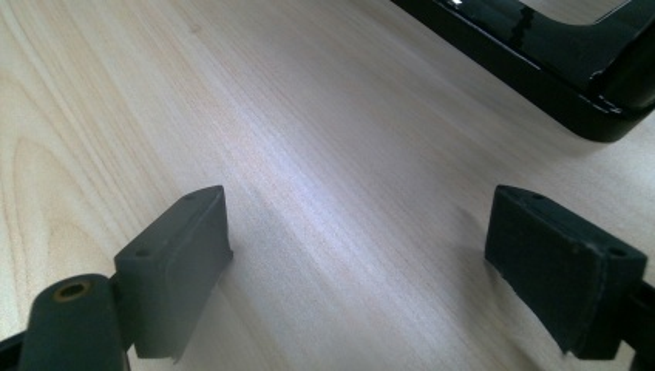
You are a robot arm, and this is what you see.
At what distance from the camera does the shoe rack at (541,47) appear (centimetres)? No need to be exact. Reply in plain English.

It's about 12 centimeters away.

At what distance from the camera does point (241,317) appear (centimetres)? No need to be exact. Reply in plain English.

It's about 9 centimeters away.

At what distance from the camera does point (162,56) appear (centimetres)? No need to be exact. Reply in plain English.

It's about 15 centimeters away.

